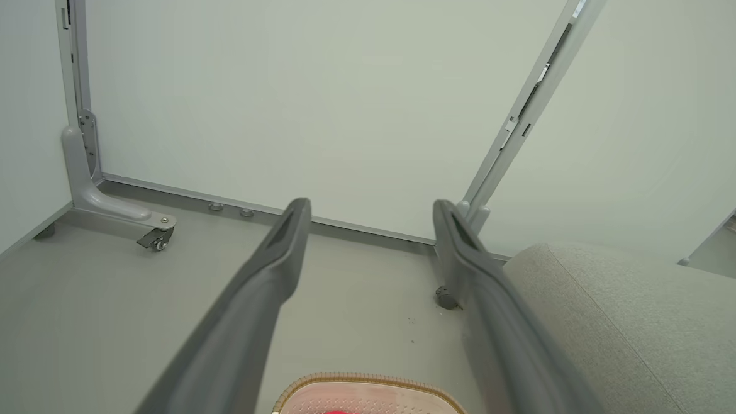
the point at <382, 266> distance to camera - 0.894 meters
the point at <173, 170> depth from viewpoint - 0.739 meters
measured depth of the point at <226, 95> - 0.657 meters
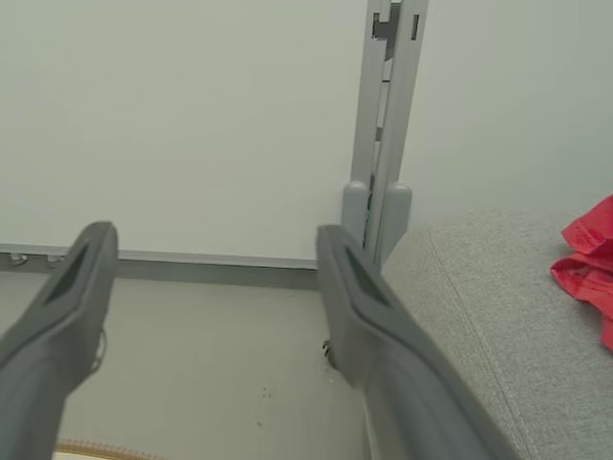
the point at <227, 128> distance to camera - 0.798 meters
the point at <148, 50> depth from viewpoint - 0.732 meters
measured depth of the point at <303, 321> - 0.886 meters
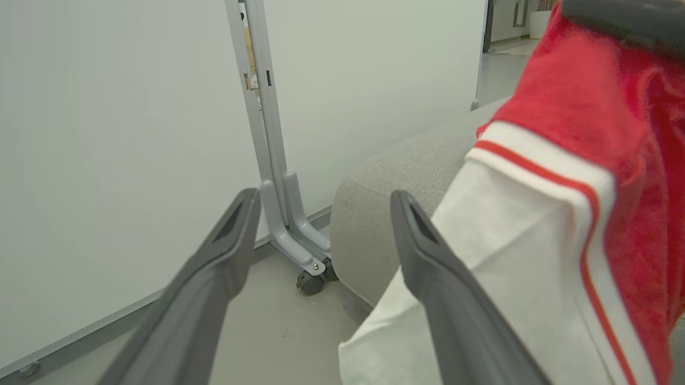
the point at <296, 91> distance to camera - 0.787 meters
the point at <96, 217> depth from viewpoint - 0.574 meters
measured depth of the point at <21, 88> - 0.446 meters
